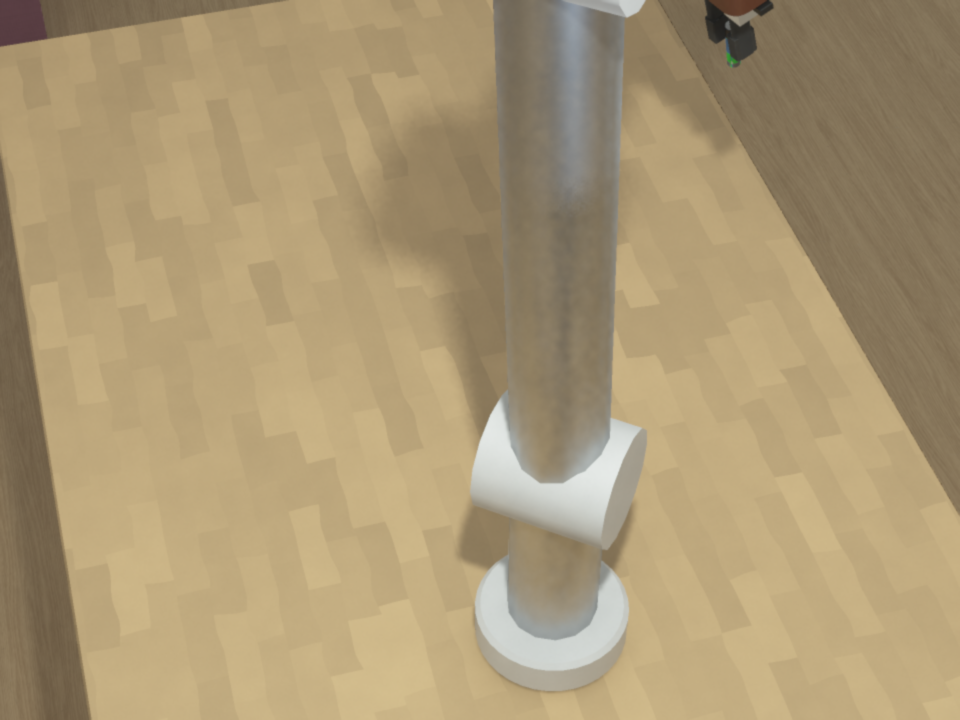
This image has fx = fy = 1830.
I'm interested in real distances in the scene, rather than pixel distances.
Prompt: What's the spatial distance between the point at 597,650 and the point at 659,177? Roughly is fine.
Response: ~0.6 m.

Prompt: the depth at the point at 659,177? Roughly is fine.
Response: ~1.8 m.

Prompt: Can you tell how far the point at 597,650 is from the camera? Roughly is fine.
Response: ~1.3 m.

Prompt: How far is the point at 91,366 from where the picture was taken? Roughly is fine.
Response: ~1.6 m.

